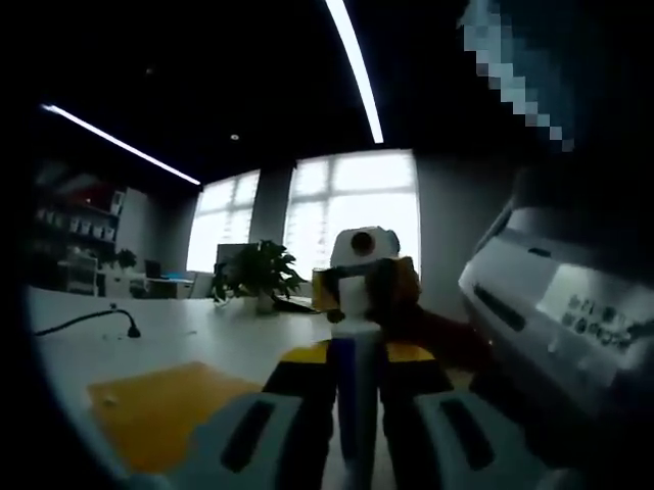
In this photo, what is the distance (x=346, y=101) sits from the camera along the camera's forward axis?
238.2 centimetres

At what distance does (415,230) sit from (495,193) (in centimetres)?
125.6

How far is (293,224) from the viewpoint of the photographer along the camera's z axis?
3138mm

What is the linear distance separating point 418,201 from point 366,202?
0.708 meters

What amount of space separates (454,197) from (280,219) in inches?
98.47

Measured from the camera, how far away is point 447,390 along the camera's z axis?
0.061 m

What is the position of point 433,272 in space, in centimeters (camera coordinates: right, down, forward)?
(102.9, 25.0, 244.0)

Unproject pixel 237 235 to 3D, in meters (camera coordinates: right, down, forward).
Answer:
(-1.904, -0.276, 3.346)

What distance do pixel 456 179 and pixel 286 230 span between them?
8.316 feet

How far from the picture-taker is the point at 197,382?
19.8 centimetres

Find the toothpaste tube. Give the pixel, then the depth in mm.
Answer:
(353, 408), 93 mm

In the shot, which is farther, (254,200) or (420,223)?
(254,200)

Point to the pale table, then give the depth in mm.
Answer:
(204, 337), 458 mm

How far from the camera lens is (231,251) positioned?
2.996m

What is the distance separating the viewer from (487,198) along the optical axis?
2.333 m

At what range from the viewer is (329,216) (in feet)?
9.825

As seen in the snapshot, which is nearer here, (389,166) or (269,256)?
(269,256)

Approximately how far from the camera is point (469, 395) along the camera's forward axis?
2.10 inches

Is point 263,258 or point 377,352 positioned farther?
point 263,258
